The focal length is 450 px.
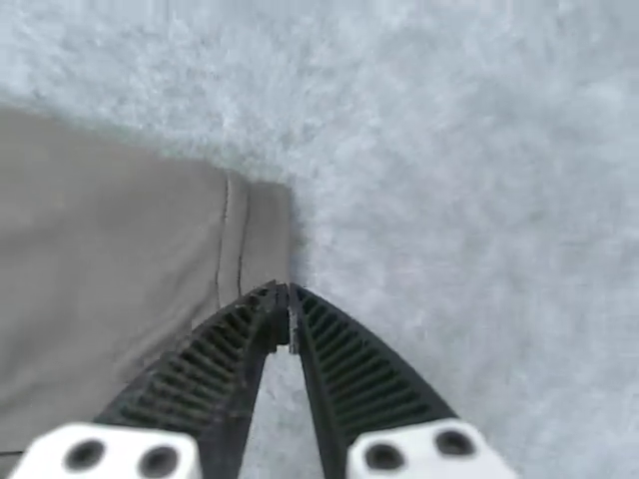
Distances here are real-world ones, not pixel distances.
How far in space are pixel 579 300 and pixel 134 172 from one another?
0.191 m

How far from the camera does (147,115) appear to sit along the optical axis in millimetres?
158

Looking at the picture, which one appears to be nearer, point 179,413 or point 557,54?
point 179,413

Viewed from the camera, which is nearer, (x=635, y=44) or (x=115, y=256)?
(x=115, y=256)

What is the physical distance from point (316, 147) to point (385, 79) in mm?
36

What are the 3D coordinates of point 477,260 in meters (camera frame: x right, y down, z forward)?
(0.068, 0.011, 0.189)

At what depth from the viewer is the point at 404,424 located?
0.266 ft

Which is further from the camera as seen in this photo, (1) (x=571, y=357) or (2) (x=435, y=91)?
(1) (x=571, y=357)

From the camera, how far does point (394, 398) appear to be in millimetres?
88

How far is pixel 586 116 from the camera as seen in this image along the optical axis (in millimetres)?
185

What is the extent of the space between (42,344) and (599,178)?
0.226 metres

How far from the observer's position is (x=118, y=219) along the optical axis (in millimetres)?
158

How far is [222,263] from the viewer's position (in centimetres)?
16.6

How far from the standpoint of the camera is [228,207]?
0.165 m

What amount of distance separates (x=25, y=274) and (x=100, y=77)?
0.236 ft

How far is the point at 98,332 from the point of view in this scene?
162 mm

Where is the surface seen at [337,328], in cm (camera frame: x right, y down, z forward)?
(0.6, 2.3, 11.1)

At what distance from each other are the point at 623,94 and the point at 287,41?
0.138 metres

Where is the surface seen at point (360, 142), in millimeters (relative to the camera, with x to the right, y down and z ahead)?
(18, -35, 173)

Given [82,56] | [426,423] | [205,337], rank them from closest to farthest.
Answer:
[426,423]
[205,337]
[82,56]

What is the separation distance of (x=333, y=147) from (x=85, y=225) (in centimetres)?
9.2

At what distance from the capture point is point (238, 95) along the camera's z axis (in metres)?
0.162

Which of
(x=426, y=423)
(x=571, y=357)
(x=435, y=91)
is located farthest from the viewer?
(x=571, y=357)
